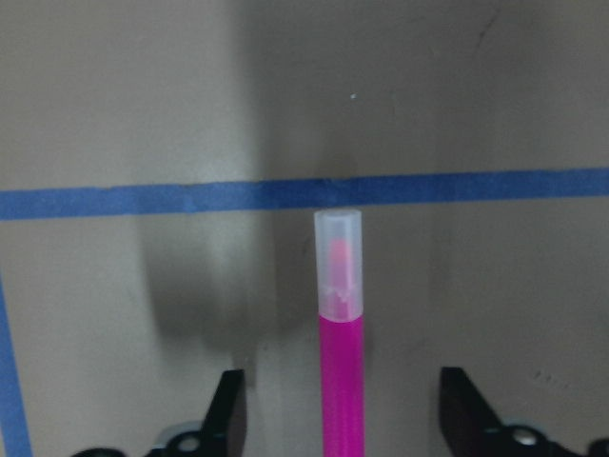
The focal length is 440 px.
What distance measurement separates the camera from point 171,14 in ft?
0.453

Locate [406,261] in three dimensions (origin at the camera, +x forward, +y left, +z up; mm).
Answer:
(159, -36, -11)

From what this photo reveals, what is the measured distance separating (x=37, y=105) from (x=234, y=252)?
0.259 feet

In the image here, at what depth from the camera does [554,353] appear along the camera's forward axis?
0.170 m

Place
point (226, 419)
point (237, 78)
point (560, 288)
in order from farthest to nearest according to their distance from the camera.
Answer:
1. point (560, 288)
2. point (237, 78)
3. point (226, 419)

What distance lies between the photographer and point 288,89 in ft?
0.475

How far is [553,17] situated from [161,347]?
17.6 cm

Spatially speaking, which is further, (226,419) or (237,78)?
(237,78)

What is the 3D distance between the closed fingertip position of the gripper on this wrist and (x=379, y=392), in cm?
1.8

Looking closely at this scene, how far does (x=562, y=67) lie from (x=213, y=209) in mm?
128

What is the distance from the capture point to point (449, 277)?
0.161 metres

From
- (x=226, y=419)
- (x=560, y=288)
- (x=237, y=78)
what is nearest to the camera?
(x=226, y=419)

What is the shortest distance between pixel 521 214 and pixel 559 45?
0.058m

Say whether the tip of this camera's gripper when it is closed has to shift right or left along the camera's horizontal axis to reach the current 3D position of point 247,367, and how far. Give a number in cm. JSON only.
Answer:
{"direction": "left", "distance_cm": 3.4}

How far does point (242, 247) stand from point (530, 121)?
0.356ft

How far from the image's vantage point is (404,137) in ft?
0.492

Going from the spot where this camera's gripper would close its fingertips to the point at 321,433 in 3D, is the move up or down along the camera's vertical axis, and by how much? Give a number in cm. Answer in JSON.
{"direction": "down", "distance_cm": 2.2}

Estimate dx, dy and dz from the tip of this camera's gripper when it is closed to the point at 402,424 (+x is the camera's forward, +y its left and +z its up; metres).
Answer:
(0.013, -0.025, -0.018)

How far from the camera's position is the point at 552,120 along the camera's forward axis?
15.1 centimetres

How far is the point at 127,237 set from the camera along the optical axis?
5.98 inches

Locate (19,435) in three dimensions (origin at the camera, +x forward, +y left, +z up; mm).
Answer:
(165, 109, -77)

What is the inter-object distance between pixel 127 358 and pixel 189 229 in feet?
0.177

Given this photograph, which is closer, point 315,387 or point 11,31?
point 11,31

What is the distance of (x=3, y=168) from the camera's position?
14.5 centimetres

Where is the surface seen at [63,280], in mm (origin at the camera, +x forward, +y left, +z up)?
(154, 85, -17)

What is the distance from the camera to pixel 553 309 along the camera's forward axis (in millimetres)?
166
